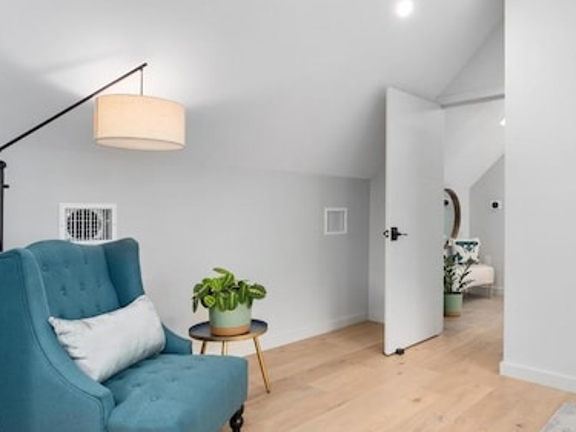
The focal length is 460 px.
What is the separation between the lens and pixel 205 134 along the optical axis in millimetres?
3148

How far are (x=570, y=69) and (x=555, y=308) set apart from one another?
58.5 inches

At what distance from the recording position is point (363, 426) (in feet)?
7.60

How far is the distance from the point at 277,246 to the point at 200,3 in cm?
196

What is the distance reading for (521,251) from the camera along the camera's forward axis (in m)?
2.83

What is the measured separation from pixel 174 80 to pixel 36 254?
1.16m

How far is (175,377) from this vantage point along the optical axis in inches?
78.3

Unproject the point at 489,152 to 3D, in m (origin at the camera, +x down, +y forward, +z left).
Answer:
(-0.84, 5.81, -2.67)

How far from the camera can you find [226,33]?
2.61 m

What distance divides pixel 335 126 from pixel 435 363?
1964mm

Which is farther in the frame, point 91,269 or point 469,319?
point 469,319

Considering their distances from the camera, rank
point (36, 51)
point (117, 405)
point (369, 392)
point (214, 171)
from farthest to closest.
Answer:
point (214, 171) → point (369, 392) → point (36, 51) → point (117, 405)

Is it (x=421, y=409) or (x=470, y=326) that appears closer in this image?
(x=421, y=409)

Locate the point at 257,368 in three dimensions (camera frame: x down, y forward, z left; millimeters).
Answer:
(1074, 3320, 199)

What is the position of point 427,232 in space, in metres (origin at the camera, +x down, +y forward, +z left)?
(0.14, 3.81, -1.20)

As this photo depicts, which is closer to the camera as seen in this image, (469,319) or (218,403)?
(218,403)

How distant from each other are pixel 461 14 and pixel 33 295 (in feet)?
10.5

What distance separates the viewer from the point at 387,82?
3544 millimetres

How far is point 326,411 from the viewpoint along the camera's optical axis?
2.54 m

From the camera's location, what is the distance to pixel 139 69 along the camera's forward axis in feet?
8.29

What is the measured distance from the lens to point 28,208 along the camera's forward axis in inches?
105

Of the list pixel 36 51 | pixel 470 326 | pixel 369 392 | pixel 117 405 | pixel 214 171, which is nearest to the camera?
pixel 117 405

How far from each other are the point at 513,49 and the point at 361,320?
2.84 m
